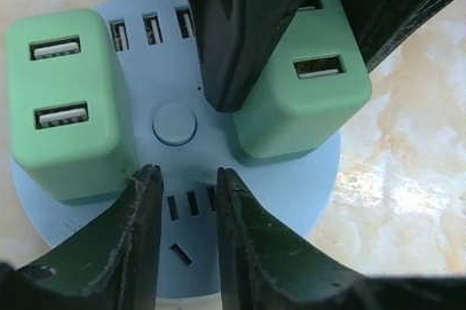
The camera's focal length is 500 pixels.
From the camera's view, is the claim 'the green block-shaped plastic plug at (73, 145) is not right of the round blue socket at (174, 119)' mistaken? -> no
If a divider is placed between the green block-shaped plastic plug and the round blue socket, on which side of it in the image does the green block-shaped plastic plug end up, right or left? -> left
